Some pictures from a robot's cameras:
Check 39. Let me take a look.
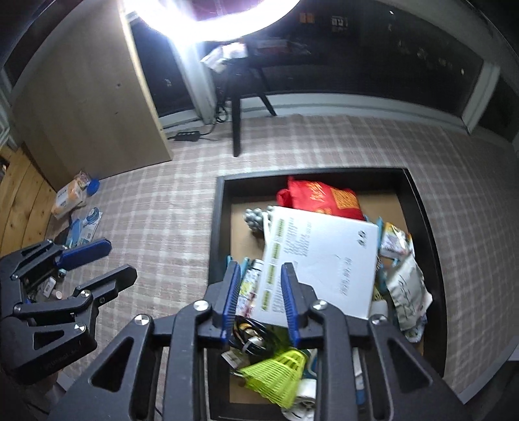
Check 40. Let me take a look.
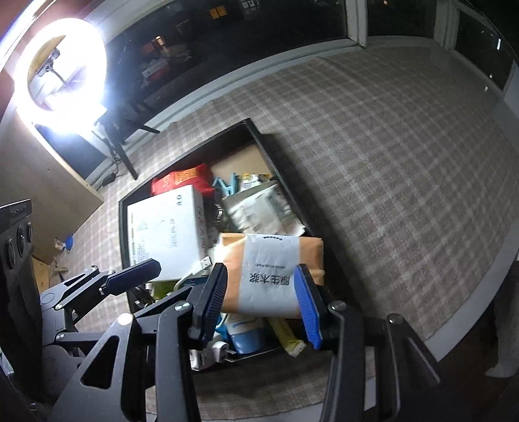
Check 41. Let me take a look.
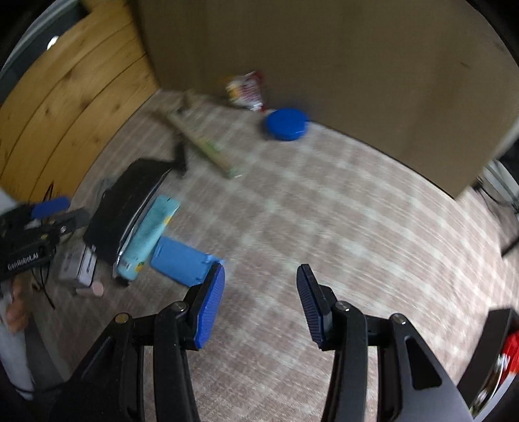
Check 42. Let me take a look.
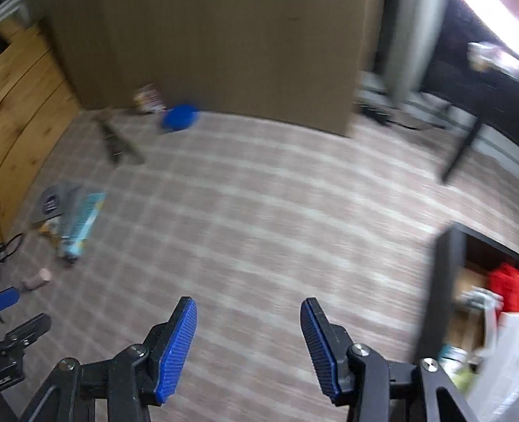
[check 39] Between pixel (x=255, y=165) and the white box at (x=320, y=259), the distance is 228mm.
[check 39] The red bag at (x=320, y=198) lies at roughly 248mm from the camera.
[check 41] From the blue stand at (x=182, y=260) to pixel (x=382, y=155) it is 256mm.
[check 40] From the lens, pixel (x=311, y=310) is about 74mm away.
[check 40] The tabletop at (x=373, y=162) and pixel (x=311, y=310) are 266mm apart.
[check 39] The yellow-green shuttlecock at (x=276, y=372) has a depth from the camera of 137mm.
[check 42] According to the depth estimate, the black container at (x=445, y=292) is 176mm from the camera.
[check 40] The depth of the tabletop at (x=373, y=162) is 258mm.
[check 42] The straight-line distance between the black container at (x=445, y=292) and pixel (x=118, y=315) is 345mm.
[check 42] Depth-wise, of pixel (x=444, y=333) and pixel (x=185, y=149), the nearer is pixel (x=444, y=333).
